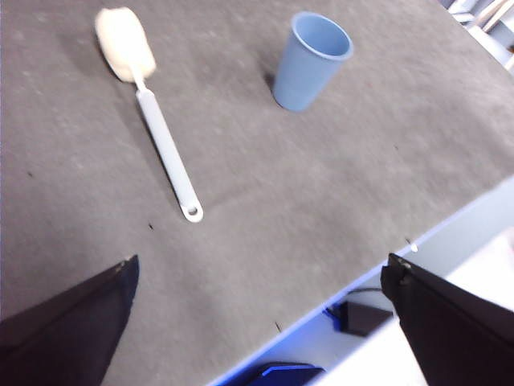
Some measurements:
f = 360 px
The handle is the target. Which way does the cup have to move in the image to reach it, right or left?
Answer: Left
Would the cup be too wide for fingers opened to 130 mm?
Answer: No
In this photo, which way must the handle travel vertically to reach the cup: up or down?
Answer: Up
